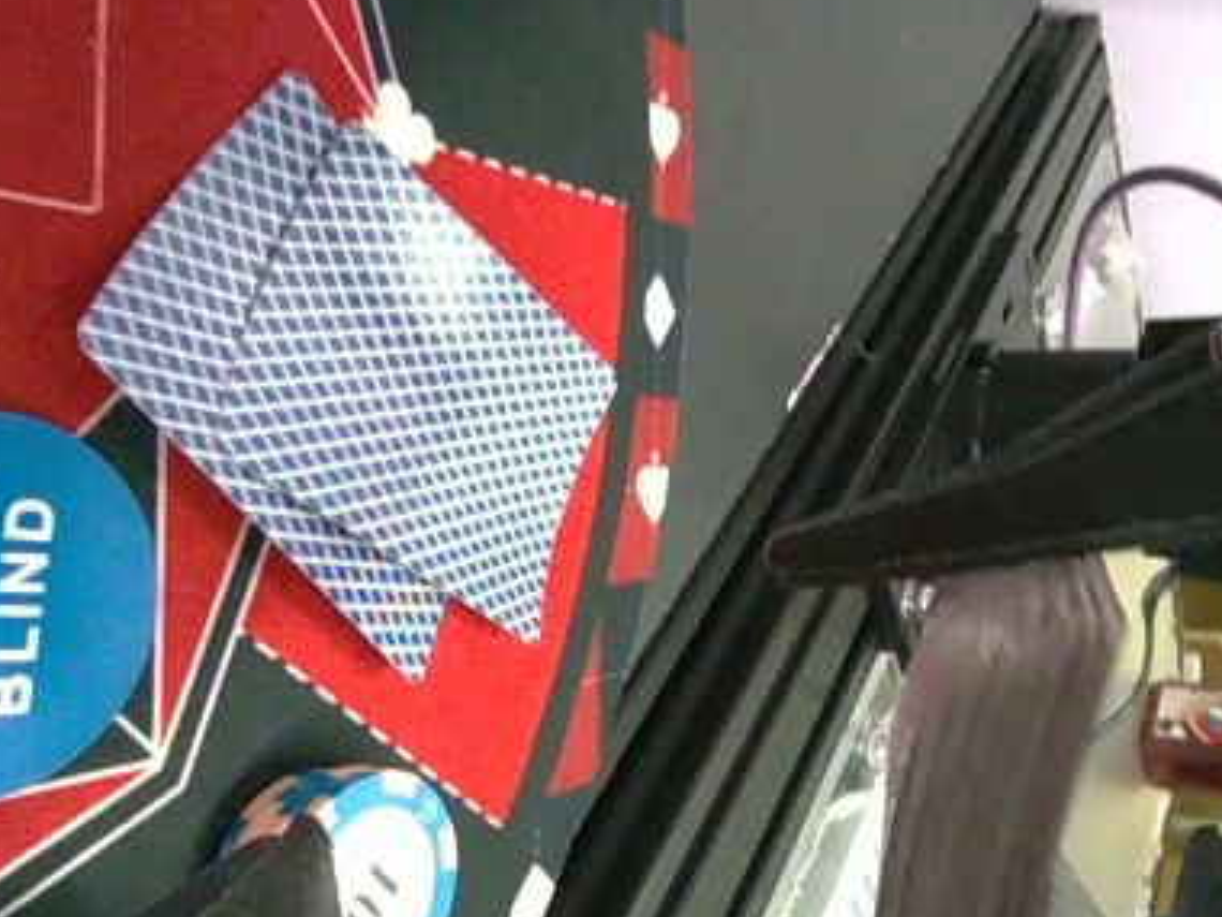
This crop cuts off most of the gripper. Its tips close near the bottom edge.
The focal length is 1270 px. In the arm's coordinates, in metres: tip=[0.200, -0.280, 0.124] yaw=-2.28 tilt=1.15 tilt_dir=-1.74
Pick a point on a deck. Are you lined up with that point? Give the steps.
Deck: at (1004, 915)
Going straight down, the gripper lands at: (759, 908)
Gap right in the picture ≈ 0.005 m
Gap up in the picture ≈ 0.002 m
Picture right, in the arm's axes = (cos(yaw), sin(yaw)) = (cos(-2.28), sin(-2.28)) = (-0.651, -0.759)
Picture up, in the arm's axes = (-sin(yaw), cos(yaw)) = (0.759, -0.651)
Move = gap right * picture right + gap up * picture up = 0.005 * (-0.651, -0.759) + 0.002 * (0.759, -0.651) = (-0.002, -0.005) m
Goal = tip + move = (0.200, -0.280) + (-0.002, -0.005) = (0.198, -0.285) m
Distance to move = sqrt((-0.002)^2 + (-0.005)^2) = 0.005 m
Lined up (within 0.02 m)? 0.005 < 0.02, so yes
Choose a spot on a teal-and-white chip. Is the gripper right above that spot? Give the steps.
Teal-and-white chip: at (377, 867)
Going straight down, the gripper lands at: (759, 908)
Gap right in the picture ≈ 0.065 m (measured parallel to the ground, though from here the point appears left of the landing spot)
Gap up in the picture ≈ -0.025 m (measured parallel to the ground, though from here the point appears above the landing spot)
Picture right, in the arm's axes = (cos(yaw), sin(yaw)) = (cos(-2.28), sin(-2.28)) = (-0.651, -0.759)
Picture up, in the arm's axes = (-sin(yaw), cos(yaw)) = (0.759, -0.651)
Move = gap right * picture right + gap up * picture up = 0.065 * (-0.651, -0.759) + (-0.025) * (0.759, -0.651) = (-0.061, -0.033) m
Goal = tip + move = (0.200, -0.280) + (-0.061, -0.033) = (0.139, -0.313) m
Distance to move = sqrt((-0.061)^2 + (-0.033)^2) = 0.069 m
Lined up (within 0.02 m)? 0.069 >= 0.02, so no
